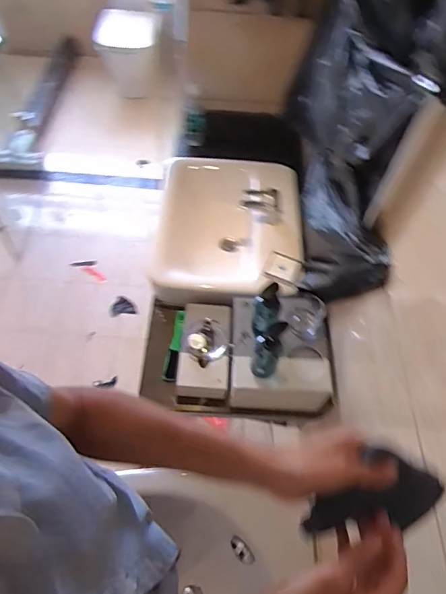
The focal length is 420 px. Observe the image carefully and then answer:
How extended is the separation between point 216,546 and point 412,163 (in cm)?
131.8

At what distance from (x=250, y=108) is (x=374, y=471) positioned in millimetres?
1525

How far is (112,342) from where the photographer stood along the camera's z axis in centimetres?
196.7

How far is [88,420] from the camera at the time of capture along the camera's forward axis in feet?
1.53

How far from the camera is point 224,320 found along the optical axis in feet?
3.78

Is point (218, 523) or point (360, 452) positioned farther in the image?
point (218, 523)

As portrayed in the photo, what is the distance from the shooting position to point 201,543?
142.3 cm

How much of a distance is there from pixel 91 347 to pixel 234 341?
43.61 inches

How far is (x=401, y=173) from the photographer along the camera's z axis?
0.70 m

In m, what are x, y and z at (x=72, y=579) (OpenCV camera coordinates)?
(-0.094, 0.176, 0.263)

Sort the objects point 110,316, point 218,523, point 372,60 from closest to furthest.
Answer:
point 372,60 → point 218,523 → point 110,316

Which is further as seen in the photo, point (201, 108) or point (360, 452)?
point (201, 108)

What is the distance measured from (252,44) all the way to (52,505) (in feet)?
5.27

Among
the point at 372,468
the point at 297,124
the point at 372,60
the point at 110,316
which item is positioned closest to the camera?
the point at 372,468

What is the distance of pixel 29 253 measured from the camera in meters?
2.40

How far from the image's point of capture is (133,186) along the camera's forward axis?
2704mm

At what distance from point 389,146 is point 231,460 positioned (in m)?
0.56

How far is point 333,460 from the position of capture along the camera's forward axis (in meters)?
0.41

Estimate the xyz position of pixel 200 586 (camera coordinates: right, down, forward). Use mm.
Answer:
(-73, 930, 1360)

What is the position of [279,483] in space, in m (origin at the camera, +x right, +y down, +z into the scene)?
(0.057, 0.187, 0.426)

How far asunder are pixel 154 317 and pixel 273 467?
2.821ft

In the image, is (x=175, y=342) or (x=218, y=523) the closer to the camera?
(x=175, y=342)

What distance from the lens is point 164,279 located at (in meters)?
1.20
